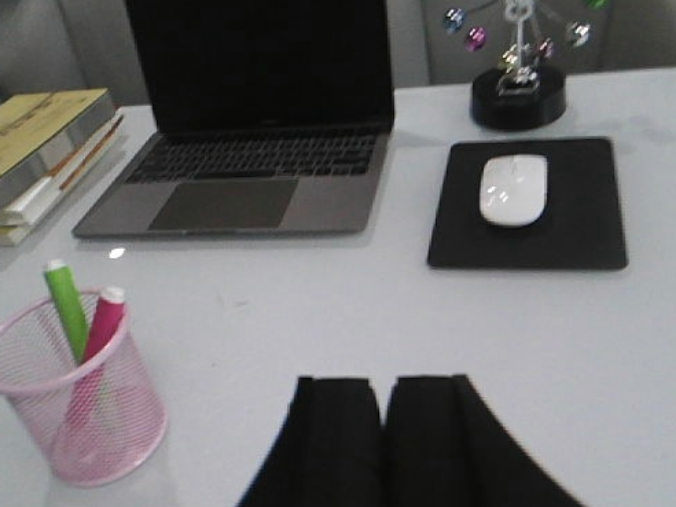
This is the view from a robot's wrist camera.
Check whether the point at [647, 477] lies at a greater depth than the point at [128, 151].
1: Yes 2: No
2
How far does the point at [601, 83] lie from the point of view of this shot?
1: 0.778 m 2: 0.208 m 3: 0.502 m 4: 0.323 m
1
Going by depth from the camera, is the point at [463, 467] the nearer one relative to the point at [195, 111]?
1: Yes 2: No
1
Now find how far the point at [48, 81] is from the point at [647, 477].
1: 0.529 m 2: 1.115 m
2
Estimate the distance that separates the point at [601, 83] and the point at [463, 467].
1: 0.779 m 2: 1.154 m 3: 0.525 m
1
